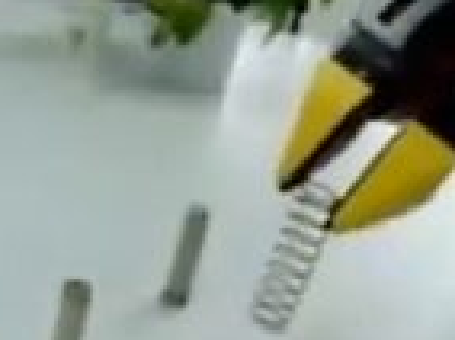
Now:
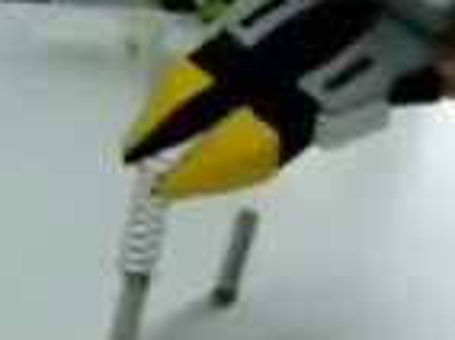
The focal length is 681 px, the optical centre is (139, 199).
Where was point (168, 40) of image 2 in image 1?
[113, 28]
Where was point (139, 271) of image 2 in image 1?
[81, 276]
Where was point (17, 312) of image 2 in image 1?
out of view
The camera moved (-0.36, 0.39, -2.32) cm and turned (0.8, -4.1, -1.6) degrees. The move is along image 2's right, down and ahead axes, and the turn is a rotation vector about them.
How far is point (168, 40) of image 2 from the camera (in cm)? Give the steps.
In image 1: (113, 28)
Lens distortion: small
With the camera's turn undone = (113, 28) rotated by (-0.8, 4.1, 1.6) degrees = (166, 38)
Shift in x = 166 - 168 = -2 px, too small to triangulate
Depth by eye ≈ 97.1 cm
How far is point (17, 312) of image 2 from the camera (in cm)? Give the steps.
In image 1: out of view, so can't triangulate
Depth by eye ≈ 34.6 cm
